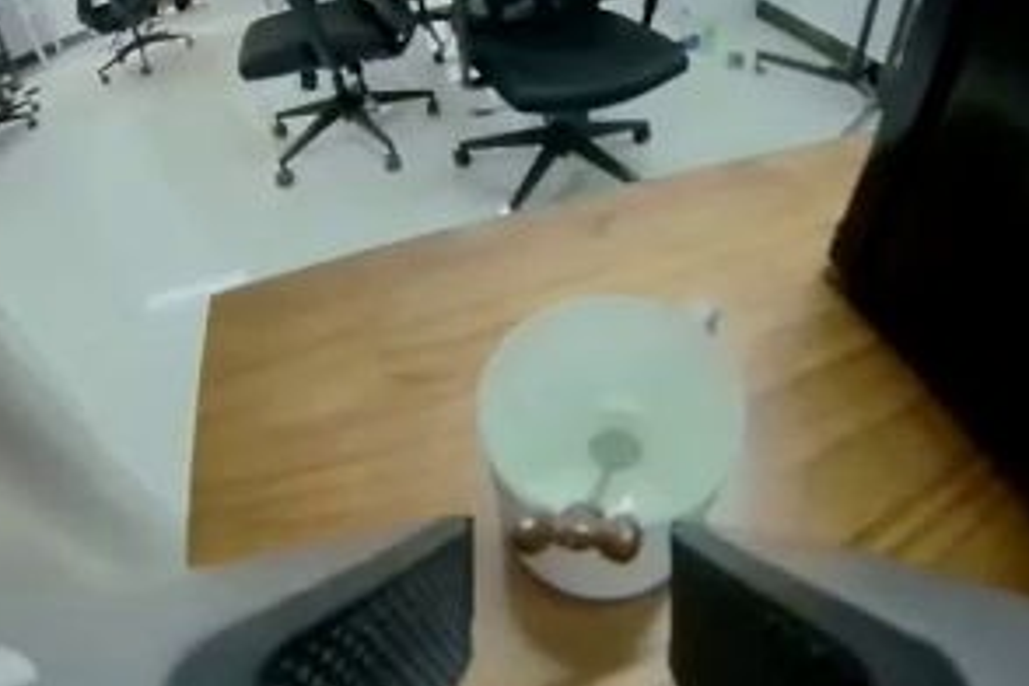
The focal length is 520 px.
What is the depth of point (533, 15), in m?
1.501
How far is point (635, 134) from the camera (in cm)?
172.3
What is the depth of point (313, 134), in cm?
172.5
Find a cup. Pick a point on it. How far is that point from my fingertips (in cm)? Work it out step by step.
Where the fingertips would meet: at (532, 524), depth ~ 10.7 cm
Cup: at (610, 407), depth ~ 15.2 cm
Ahead = object depth - fingertip depth = 15.2 - 10.7 = 4.5 cm
Right of the fingertips ~ 2.0 cm
Down from the fingertips ~ -1.4 cm
Distance = sqrt(ahead**2 + right**2 + down**2) = sqrt(4.5**2 + 2.0**2 + (-1.4)**2) = 5.1 cm
